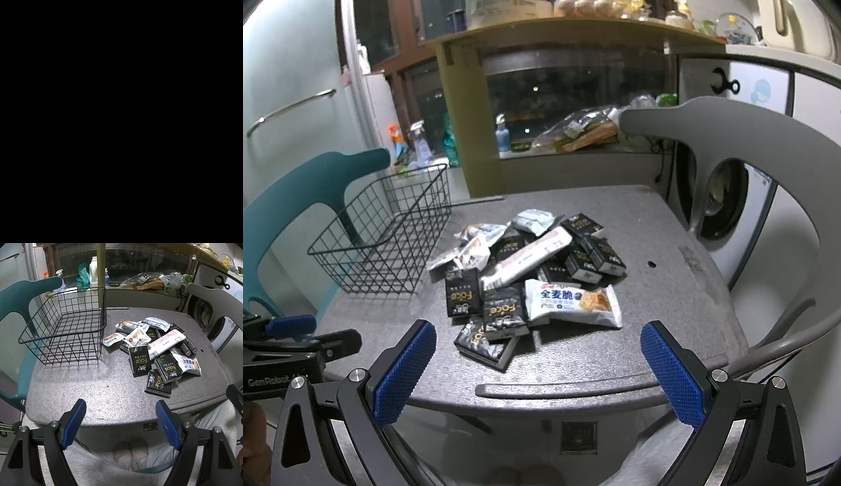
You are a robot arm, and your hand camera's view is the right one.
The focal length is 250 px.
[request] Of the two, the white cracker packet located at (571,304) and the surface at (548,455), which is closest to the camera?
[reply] The white cracker packet located at (571,304).
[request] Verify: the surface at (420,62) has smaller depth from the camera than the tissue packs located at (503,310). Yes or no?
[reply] No.
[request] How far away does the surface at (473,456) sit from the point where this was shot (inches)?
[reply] 21.6 inches.
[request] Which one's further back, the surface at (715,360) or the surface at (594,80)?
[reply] The surface at (594,80).
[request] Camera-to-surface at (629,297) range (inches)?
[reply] 12.9 inches.
